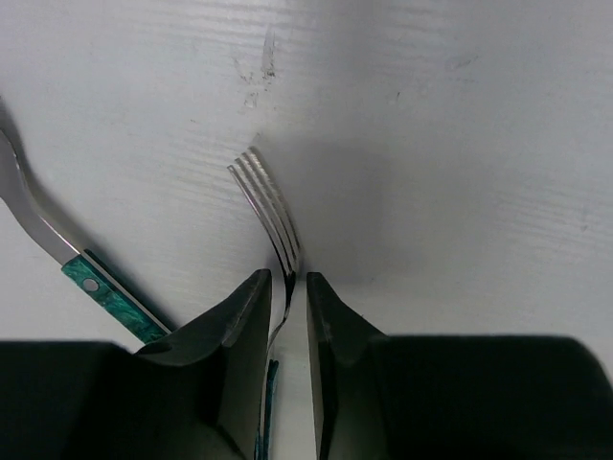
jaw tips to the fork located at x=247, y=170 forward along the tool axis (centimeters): 2
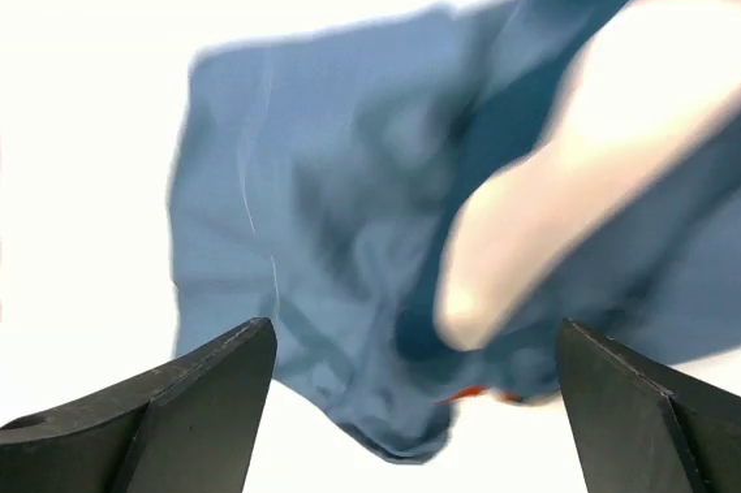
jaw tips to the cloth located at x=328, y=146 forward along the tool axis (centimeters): 12
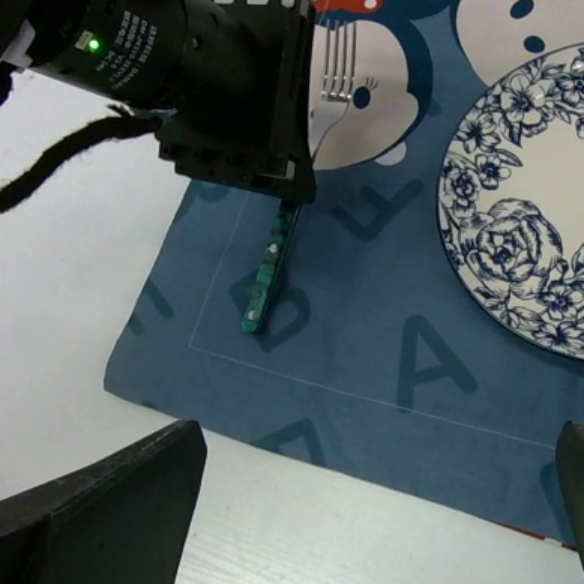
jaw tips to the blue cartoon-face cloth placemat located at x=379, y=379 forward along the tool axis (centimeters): 14
